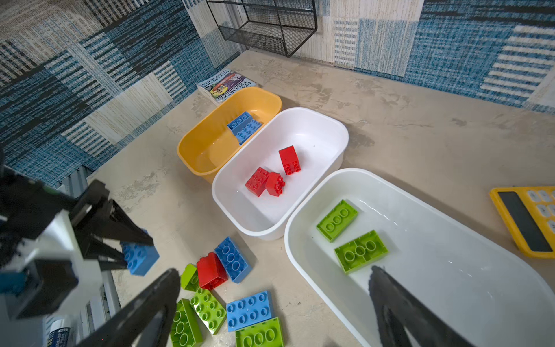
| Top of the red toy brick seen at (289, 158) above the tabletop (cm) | 3.3 |
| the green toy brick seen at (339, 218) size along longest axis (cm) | 6.3 |
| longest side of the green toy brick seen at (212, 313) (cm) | 6.2 |
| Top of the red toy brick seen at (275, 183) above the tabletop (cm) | 3.3 |
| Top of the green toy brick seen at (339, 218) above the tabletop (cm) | 1.8 |
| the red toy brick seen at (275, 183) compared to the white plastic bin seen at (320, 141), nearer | red toy brick |
